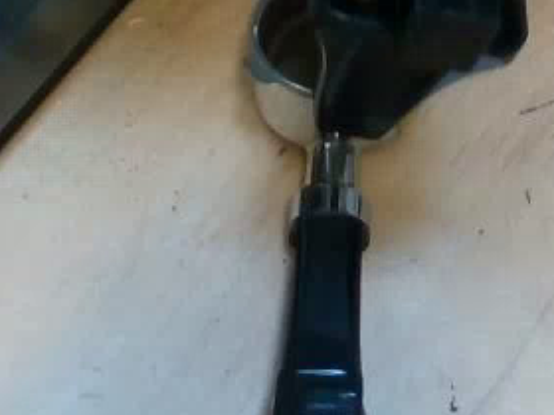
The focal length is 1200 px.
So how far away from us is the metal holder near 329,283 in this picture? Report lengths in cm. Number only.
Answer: 36.7
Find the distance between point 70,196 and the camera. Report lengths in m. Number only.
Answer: 0.405
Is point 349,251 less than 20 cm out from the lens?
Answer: No.
